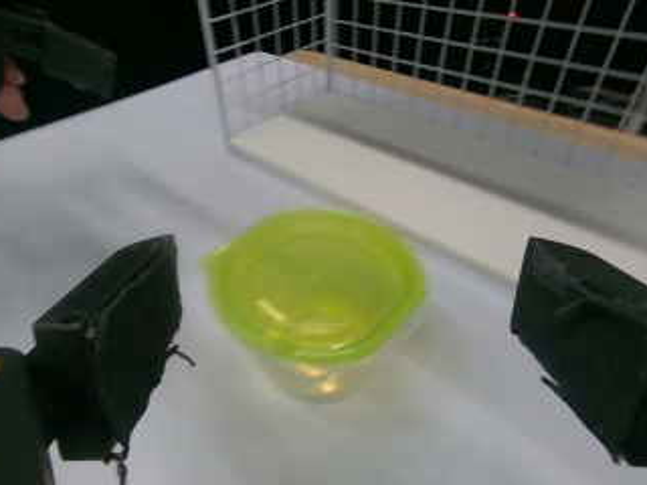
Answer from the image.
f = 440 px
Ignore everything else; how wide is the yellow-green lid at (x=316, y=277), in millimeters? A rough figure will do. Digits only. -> 103
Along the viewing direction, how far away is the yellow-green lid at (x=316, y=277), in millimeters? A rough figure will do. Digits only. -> 229
